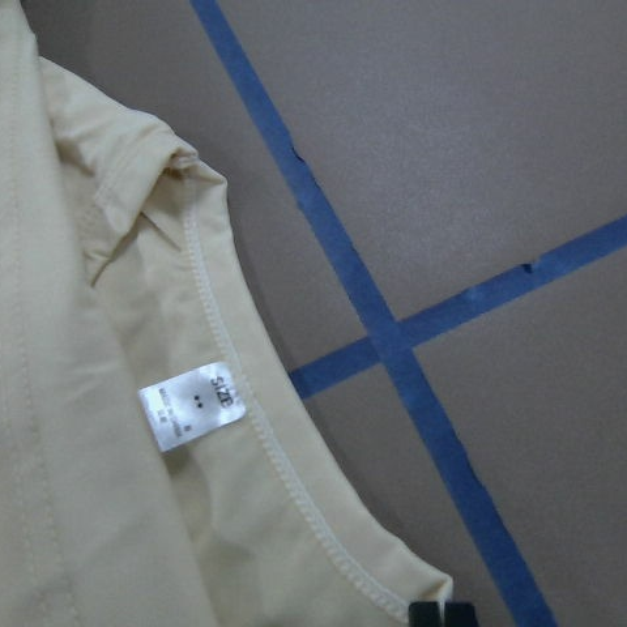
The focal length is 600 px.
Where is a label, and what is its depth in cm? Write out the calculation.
Location: (197, 401)
Opposite edges: (150, 421), (234, 388)
Size in the image = sqrt((234 - 150)^2 + (421 - 388)^2) = 90 px
True size ≈ 2.6 cm
Distance from the camera = focal length * true size / size in the image = 600 * 2.6 / 90 = 17.3 cm
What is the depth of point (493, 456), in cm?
17.4
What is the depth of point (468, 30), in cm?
24.5
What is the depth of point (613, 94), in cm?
22.7
